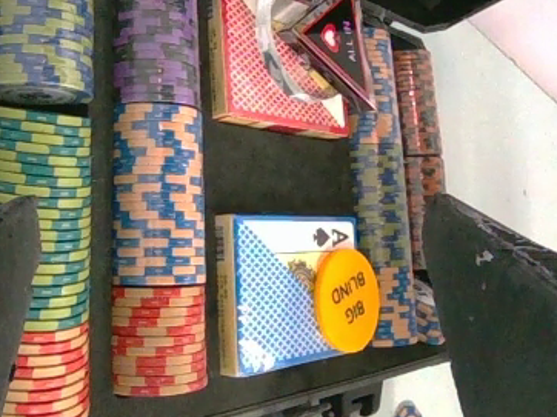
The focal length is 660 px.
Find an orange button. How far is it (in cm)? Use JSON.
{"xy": [346, 294], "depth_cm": 31.6}
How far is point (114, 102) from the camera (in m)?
0.249
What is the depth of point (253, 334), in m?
0.270
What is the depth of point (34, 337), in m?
0.198
